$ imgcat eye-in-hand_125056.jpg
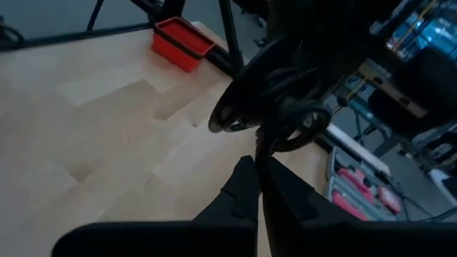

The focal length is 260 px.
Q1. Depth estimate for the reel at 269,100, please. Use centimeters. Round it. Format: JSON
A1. {"result_cm": 12}

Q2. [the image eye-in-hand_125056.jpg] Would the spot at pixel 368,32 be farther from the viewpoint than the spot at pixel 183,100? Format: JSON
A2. {"result": false}

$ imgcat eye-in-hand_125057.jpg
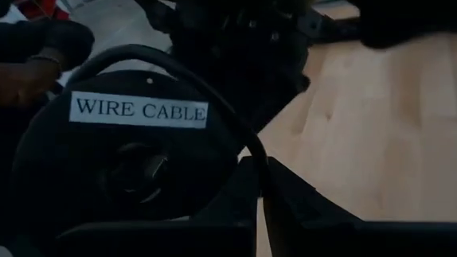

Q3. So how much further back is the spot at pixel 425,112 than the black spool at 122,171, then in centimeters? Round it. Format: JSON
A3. {"result_cm": 27}

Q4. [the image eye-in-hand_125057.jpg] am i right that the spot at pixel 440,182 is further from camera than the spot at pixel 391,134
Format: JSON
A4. {"result": false}

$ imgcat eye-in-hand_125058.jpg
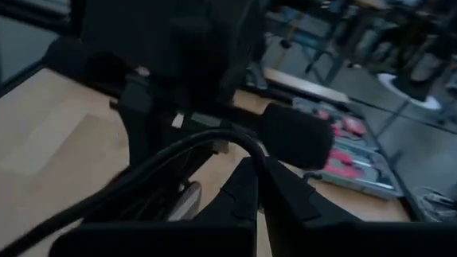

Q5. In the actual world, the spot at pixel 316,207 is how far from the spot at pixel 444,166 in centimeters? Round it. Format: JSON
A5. {"result_cm": 310}

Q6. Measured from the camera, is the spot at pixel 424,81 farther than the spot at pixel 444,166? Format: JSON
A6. {"result": false}

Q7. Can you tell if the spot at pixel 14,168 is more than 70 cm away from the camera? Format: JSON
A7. {"result": false}

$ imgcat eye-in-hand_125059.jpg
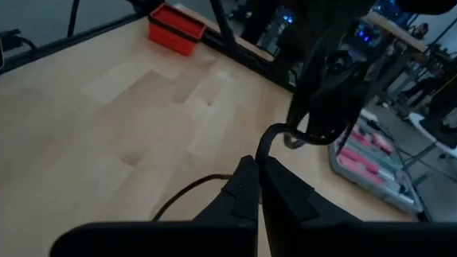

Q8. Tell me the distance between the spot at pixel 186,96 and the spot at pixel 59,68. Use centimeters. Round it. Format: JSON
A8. {"result_cm": 19}

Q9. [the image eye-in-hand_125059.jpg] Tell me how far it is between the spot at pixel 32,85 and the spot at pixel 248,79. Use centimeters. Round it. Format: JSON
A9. {"result_cm": 42}

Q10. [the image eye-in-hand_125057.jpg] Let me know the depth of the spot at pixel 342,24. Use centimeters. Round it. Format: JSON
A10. {"result_cm": 58}

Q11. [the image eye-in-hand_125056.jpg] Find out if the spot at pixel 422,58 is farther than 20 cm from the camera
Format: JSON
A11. {"result": false}

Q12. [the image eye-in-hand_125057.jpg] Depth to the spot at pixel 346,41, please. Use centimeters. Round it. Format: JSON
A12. {"result_cm": 57}

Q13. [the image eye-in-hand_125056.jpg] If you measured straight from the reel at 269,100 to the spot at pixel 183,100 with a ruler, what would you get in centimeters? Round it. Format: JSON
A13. {"result_cm": 36}

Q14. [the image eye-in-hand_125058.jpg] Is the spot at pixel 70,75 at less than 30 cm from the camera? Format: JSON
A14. {"result": true}

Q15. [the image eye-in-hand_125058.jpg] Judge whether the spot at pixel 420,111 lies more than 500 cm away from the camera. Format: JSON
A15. {"result": false}

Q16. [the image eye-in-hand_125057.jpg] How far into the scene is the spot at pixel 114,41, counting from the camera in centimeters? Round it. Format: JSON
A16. {"result_cm": 347}

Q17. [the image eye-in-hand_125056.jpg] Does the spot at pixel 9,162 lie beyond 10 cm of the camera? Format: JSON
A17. {"result": true}

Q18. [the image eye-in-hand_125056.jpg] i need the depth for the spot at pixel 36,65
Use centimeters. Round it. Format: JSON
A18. {"result_cm": 35}

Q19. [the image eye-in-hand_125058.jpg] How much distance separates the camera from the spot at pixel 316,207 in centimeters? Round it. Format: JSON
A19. {"result_cm": 6}

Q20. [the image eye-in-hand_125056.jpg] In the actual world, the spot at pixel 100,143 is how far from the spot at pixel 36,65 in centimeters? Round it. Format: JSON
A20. {"result_cm": 15}

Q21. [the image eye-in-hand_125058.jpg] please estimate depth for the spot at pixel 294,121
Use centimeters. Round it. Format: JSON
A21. {"result_cm": 14}

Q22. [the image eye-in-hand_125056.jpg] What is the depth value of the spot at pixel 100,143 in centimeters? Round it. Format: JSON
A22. {"result_cm": 32}

